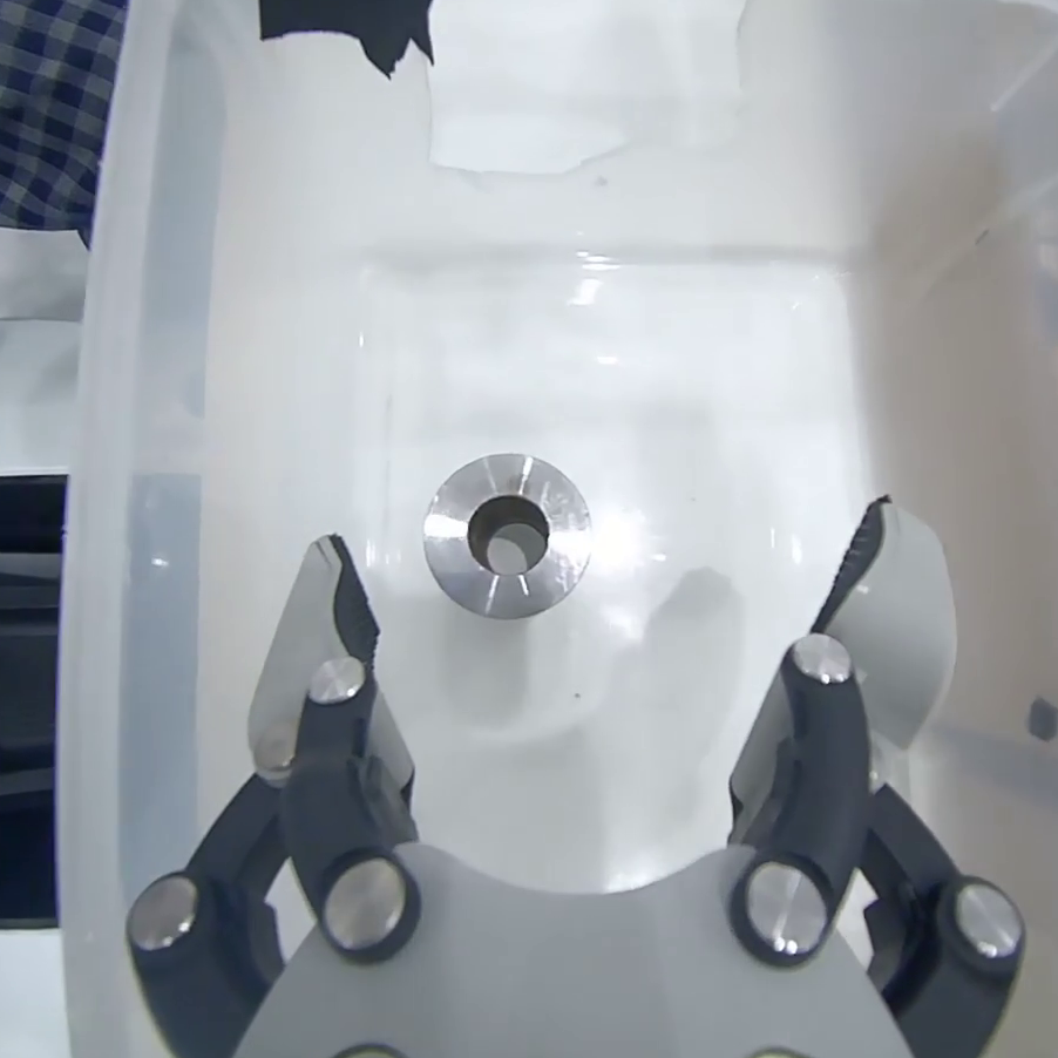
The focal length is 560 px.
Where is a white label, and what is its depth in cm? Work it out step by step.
Location: (574, 78)
Opposite edges: (432, 63), (739, 74)
Apparent size = sqrt((739 - 432)^2 + (74 - 63)^2) = 307 px
True size: about 7.0 cm
Distance = focal length * true size / apparent size = 560 * 7.0 / 307 = 12.8 cm
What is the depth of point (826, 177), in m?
0.16
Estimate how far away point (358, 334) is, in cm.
18.0
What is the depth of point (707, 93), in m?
0.13
